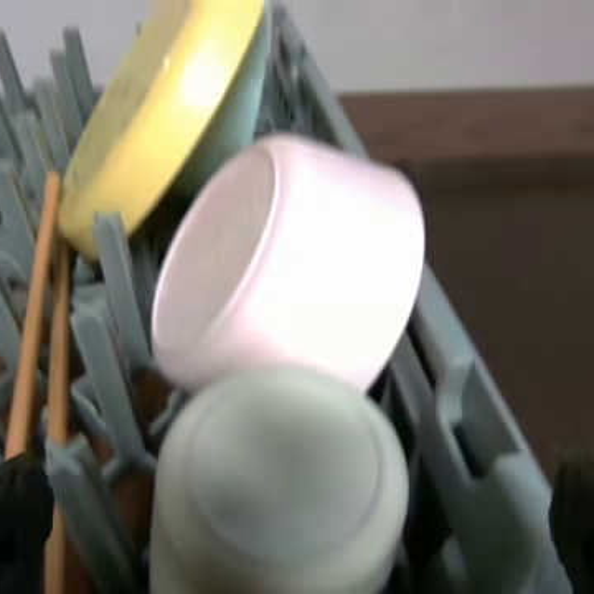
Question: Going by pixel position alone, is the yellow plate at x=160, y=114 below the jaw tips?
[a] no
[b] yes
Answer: [a] no

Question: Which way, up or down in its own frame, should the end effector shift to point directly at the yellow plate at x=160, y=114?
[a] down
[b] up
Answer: [b] up

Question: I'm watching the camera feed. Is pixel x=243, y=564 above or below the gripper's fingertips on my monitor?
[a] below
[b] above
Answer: [a] below

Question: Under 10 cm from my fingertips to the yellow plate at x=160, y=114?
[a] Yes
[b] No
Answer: [b] No

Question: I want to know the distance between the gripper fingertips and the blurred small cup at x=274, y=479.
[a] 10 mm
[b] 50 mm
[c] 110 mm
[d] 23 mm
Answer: [d] 23 mm

